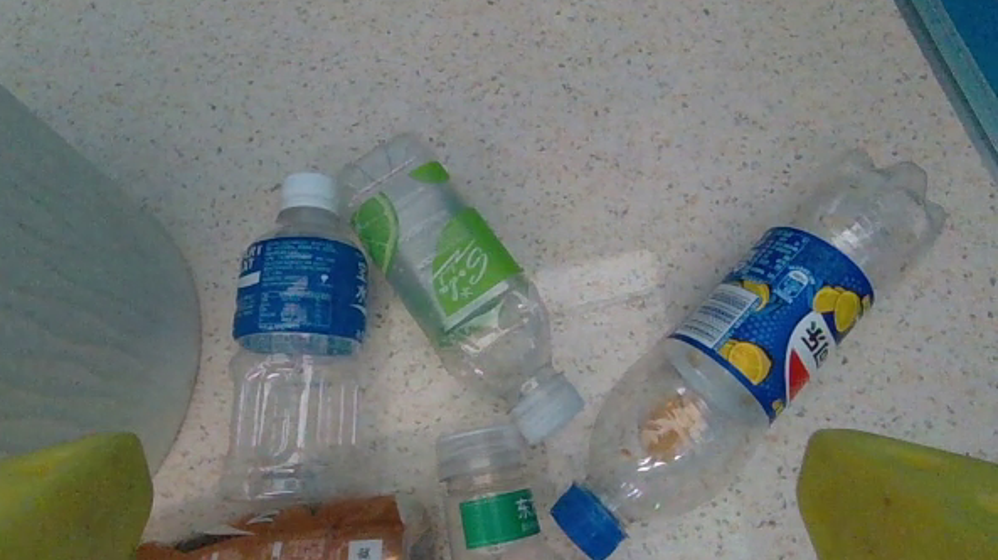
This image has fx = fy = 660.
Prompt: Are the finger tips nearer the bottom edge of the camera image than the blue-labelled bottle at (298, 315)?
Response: Yes.

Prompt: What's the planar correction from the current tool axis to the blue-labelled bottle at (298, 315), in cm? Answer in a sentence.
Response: In gripper coordinates, pointing the fingers straight at the blue-labelled bottle at (298, 315) calls for a shift of 7.6 cm left and 9.9 cm down.

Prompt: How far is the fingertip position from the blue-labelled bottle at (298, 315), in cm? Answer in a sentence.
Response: Measured from the fingertips, the blue-labelled bottle at (298, 315) is 21.9 cm away.

